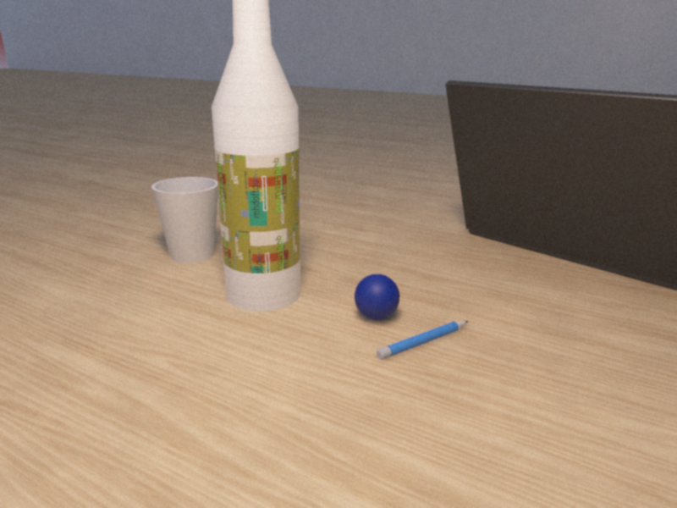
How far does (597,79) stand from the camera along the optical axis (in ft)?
7.620

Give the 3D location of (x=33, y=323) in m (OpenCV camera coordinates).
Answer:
(-0.276, 0.063, 0.458)

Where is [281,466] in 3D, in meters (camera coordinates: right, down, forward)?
(-0.035, 0.129, 0.308)

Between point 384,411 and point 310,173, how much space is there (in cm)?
71.5

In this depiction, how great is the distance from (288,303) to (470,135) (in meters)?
0.288

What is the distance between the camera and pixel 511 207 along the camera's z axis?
2.024ft

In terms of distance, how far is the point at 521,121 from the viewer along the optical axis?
0.530 metres

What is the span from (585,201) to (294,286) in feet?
1.062

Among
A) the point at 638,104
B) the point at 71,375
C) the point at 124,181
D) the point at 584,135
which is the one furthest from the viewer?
the point at 124,181

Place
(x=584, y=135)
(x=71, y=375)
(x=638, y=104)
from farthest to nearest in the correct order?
(x=584, y=135) → (x=638, y=104) → (x=71, y=375)

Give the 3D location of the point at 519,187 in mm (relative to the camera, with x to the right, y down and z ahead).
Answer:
(210, -77, 589)

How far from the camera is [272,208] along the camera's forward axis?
1.479ft

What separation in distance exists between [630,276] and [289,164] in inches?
15.90

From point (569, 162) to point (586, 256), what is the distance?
13.0 centimetres

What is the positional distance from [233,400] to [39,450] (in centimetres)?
12.2

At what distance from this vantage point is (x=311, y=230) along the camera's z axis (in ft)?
2.292

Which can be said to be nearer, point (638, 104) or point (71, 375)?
point (71, 375)

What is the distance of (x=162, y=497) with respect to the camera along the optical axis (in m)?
0.286

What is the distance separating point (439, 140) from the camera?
1.390 m

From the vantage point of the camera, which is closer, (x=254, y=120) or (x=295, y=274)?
(x=254, y=120)

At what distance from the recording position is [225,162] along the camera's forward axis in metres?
0.439

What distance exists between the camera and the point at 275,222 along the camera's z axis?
1.498 ft

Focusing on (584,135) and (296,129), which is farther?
(584,135)
